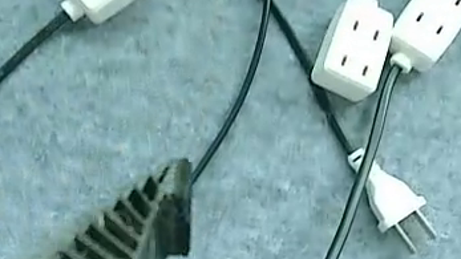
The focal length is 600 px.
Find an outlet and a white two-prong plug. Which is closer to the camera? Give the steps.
Outlet: at (440, 8), depth ~ 31.2 cm
White two-prong plug: at (396, 205), depth ~ 27.9 cm
Compare the depths: 27.9 < 31.2
Answer: white two-prong plug
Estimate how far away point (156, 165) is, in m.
0.290
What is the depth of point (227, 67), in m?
0.312
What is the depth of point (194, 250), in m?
0.277
